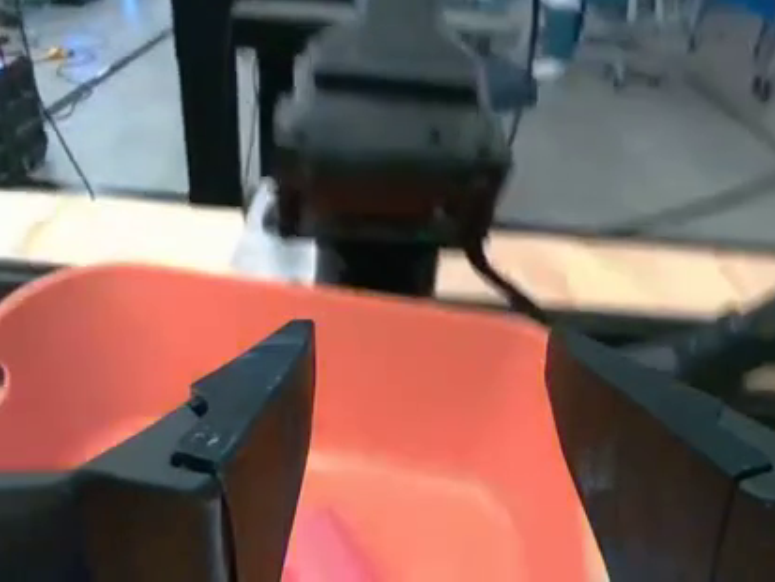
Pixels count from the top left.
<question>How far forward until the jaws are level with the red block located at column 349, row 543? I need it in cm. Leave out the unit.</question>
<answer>7.1</answer>
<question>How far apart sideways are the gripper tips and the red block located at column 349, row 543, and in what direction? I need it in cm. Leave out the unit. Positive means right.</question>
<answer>-2.5</answer>
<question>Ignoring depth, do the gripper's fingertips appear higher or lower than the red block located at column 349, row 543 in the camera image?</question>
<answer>higher</answer>
